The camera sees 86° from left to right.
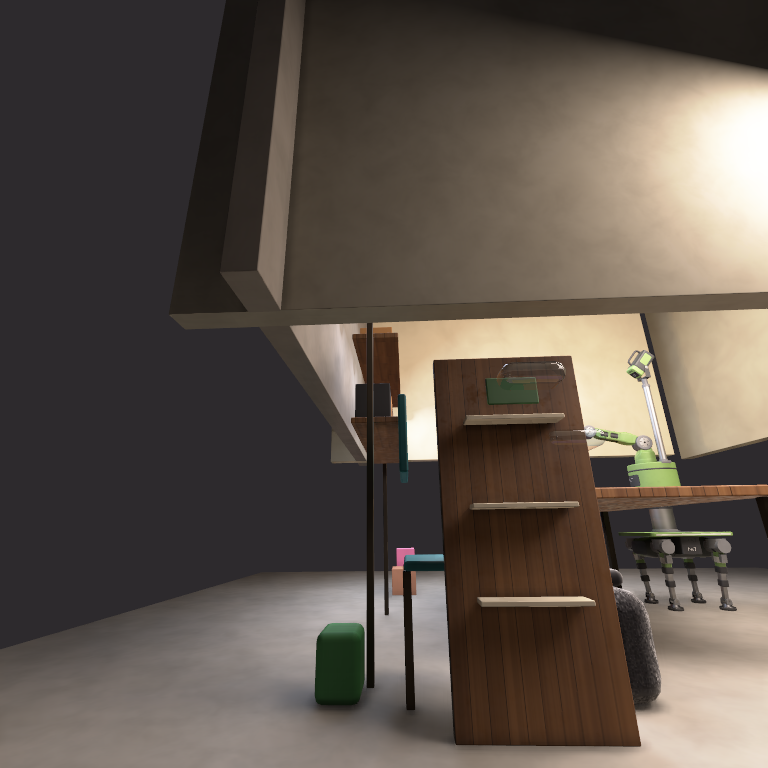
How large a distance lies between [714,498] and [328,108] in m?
2.63

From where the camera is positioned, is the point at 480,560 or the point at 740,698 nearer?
the point at 480,560

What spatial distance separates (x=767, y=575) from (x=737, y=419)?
2.32 m

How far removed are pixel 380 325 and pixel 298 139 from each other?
11.545 feet

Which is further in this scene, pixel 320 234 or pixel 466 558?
pixel 320 234

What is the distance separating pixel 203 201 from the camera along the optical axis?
164.7 cm

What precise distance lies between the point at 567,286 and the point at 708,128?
0.96 metres

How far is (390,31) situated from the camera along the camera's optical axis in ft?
6.34

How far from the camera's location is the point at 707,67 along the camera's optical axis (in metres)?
1.75

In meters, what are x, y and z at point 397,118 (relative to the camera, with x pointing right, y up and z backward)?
(0.057, 1.125, -1.745)

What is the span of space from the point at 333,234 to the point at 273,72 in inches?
24.68

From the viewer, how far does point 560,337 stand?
16.560 ft

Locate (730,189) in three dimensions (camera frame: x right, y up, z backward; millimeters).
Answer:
(1294, 726, -1538)

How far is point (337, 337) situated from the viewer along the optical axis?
2.76 meters

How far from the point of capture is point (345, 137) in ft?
5.66

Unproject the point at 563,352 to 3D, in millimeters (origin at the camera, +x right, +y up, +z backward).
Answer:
(2170, 381, -4980)

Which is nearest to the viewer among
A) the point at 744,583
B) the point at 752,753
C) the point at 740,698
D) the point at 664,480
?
the point at 752,753

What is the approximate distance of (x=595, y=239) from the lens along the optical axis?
1495 mm

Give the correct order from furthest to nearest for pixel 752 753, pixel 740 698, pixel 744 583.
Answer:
pixel 744 583 → pixel 740 698 → pixel 752 753

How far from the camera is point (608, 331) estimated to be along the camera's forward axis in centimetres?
504.2

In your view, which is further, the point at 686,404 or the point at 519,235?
the point at 686,404

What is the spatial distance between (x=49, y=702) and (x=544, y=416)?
199.7 centimetres

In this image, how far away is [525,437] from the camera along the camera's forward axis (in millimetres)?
1403
